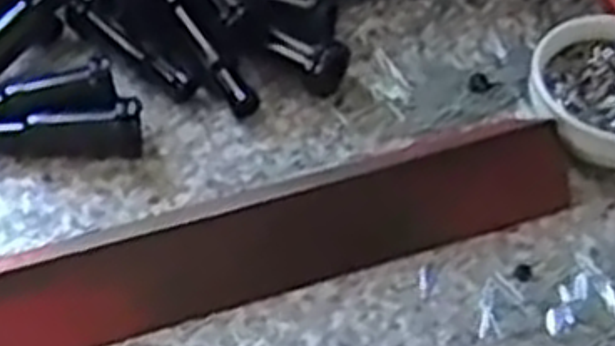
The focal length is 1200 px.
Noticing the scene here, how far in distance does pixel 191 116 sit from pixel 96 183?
55mm

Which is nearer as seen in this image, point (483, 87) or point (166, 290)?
point (166, 290)

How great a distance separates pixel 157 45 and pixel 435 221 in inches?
5.63

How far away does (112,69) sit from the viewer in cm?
51.7

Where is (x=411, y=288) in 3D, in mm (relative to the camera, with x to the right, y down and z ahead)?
(39, 44, 457)

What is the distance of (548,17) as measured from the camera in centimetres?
56.6

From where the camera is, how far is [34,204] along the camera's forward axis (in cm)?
46.7

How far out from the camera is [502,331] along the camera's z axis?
44.8 cm

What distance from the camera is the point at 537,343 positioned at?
44.6 cm

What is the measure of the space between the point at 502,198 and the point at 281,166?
0.089 m

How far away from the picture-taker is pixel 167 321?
0.440m

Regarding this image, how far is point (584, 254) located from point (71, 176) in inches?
8.07

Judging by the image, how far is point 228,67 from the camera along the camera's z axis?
50.8 cm

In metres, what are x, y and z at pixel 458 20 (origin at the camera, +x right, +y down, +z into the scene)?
(0.070, -0.070, 0.565)

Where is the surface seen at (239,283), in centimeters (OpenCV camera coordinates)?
(-2.6, 4.2, 45.1)

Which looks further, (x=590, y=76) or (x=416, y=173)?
(x=590, y=76)

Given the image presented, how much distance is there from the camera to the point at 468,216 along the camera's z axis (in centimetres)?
48.1

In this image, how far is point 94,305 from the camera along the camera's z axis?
16.94 inches

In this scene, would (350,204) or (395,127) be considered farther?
(395,127)

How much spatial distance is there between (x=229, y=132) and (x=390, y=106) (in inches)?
2.78

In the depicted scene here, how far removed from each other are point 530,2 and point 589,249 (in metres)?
0.148

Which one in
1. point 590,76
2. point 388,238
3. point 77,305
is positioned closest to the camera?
point 77,305

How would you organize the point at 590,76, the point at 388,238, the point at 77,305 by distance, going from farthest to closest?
the point at 590,76
the point at 388,238
the point at 77,305
